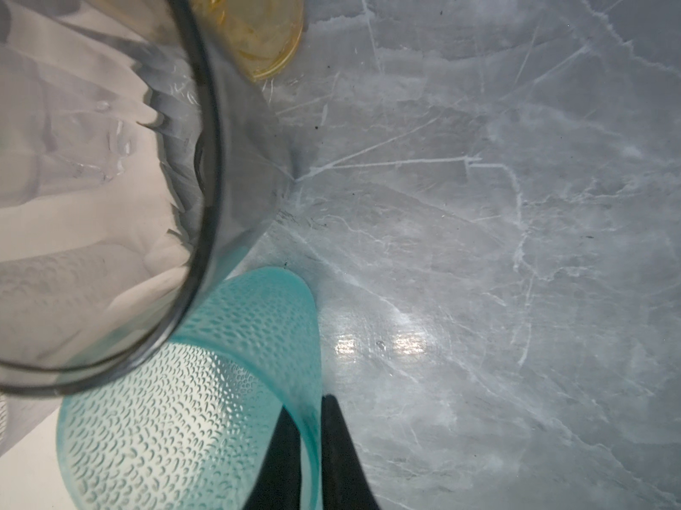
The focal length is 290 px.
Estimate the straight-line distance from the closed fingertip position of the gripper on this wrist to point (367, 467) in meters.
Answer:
0.159

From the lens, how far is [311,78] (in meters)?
0.164

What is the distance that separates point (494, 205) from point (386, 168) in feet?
0.221

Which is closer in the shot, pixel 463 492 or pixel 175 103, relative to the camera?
pixel 175 103

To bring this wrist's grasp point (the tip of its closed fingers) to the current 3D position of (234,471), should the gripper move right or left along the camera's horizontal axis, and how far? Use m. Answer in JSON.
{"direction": "left", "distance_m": 0.033}

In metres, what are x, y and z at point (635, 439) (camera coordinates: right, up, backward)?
(0.190, -0.112, -0.209)

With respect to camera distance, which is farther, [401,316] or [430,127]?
[401,316]

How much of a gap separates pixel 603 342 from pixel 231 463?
224 millimetres

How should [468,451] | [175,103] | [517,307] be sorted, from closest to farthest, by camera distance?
[175,103] → [517,307] → [468,451]

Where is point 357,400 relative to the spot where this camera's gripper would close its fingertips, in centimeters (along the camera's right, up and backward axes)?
(2.1, -4.8, -11.1)

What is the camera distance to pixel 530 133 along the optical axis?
0.561 feet

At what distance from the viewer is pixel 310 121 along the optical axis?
0.554ft

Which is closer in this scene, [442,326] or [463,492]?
[442,326]

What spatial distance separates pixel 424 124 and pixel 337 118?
5.0 cm

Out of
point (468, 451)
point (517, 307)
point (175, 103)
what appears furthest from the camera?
point (468, 451)

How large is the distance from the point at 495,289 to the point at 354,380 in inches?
4.23

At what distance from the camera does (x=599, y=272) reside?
0.187m

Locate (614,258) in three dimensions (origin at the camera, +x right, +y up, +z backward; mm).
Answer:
(161, -1, -185)

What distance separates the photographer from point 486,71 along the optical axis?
16.4 cm

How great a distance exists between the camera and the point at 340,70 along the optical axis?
0.536ft

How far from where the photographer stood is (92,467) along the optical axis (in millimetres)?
85

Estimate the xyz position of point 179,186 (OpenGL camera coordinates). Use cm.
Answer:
(-10.3, 4.1, -17.3)

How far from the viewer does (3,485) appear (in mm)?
223

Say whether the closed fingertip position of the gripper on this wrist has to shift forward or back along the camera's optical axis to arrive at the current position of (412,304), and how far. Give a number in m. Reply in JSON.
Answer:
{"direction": "forward", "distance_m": 0.096}

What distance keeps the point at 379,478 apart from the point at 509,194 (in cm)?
20.5

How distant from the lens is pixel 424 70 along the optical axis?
16.4 centimetres

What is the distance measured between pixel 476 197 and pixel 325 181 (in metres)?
0.090
